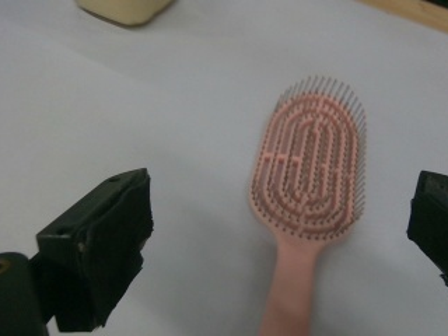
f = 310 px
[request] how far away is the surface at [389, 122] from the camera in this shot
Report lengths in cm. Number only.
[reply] 23.9
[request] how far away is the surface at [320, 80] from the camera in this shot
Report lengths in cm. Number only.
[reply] 26.2
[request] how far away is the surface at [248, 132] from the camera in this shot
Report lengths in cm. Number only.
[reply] 23.0
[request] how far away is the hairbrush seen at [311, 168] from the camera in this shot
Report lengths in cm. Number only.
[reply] 20.2
